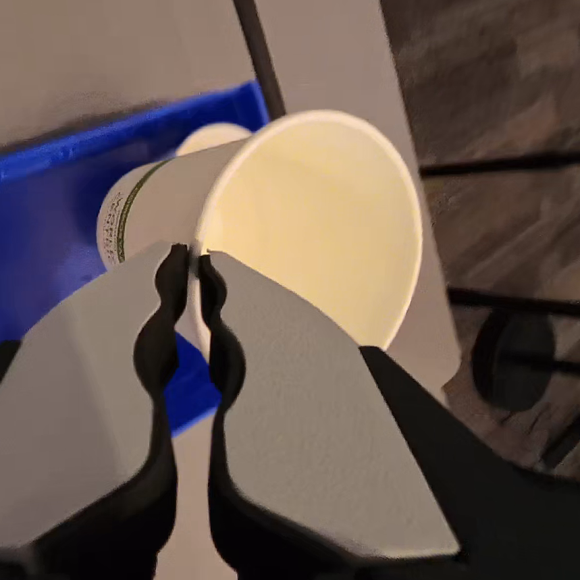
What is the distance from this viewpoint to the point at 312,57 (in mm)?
547

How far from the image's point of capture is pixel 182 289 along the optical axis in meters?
0.116

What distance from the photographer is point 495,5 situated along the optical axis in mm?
1906

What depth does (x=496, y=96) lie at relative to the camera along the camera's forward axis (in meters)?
1.954

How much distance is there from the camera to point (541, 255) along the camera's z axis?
7.285ft

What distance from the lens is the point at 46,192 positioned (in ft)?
1.287
